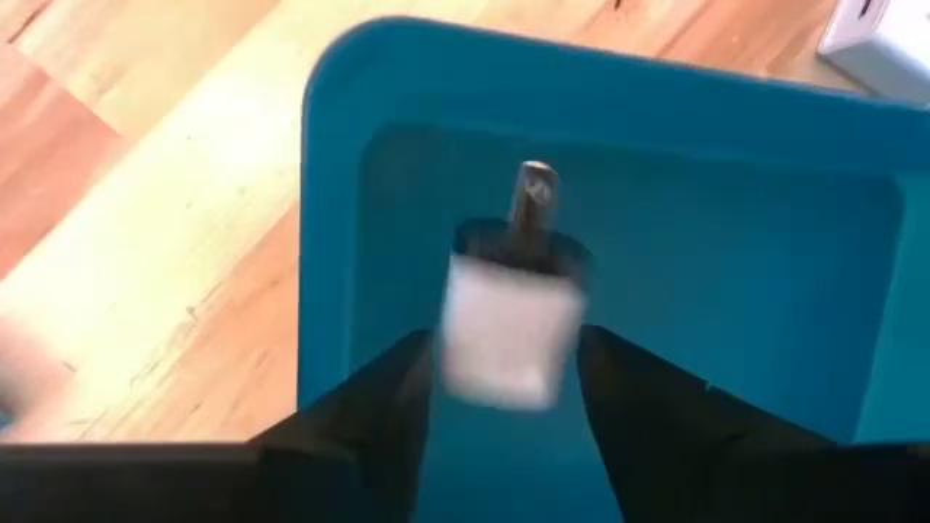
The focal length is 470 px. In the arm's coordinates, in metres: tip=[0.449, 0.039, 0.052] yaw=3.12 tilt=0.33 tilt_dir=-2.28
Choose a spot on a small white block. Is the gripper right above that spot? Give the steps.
Small white block: at (507, 320)
Going straight down, the gripper lands at: (511, 347)
Offset right in the picture ~ -0.004 m
Offset up in the picture ~ 0.009 m
Picture right, in the arm's axes = (cos(yaw), sin(yaw)) = (cos(3.12), sin(3.12)) = (-1.000, 0.022)
Picture up, in the arm's axes = (-sin(yaw), cos(yaw)) = (-0.022, -1.000)
Move = offset right * picture right + offset up * picture up = -0.004 * (-1.000, 0.022) + 0.009 * (-0.022, -1.000) = (0.004, -0.009) m
New position = tip + move = (0.449, 0.039) + (0.004, -0.009) = (0.453, 0.030) m
Distance to move = sqrt(0.004**2 + (-0.009)**2) = 0.010 m
Lined up (within 0.02 m)? 0.010 < 0.02, so yes
